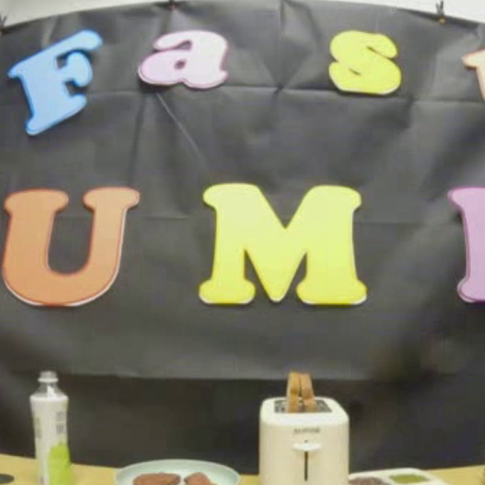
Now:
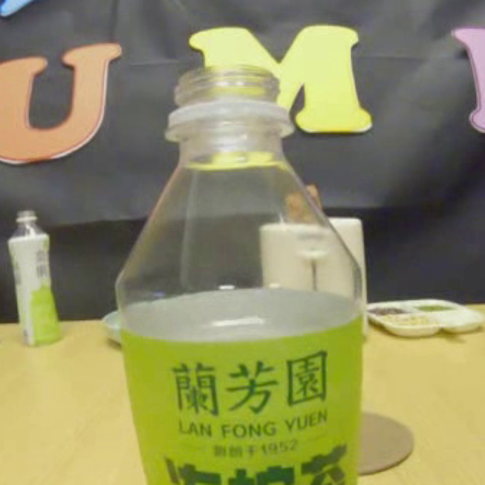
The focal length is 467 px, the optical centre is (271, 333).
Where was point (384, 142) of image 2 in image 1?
[376, 315]
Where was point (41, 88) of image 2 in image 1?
[61, 228]
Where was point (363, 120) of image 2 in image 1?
[358, 292]
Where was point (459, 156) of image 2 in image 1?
[445, 326]
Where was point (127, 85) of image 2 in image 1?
[142, 238]
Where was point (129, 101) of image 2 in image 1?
[142, 256]
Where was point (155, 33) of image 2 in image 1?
[171, 182]
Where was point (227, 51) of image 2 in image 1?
[237, 211]
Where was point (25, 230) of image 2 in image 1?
[46, 390]
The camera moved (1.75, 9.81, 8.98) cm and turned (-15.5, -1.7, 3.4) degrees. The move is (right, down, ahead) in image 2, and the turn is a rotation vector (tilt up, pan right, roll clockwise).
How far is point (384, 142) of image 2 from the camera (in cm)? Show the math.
Same point in image 1: (376, 315)
Lens distortion: too large to triangulate
Depth ~ 73.5 cm
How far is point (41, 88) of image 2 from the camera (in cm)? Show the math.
Same point in image 1: (61, 228)
Lens distortion: too large to triangulate
Depth ~ 68.1 cm
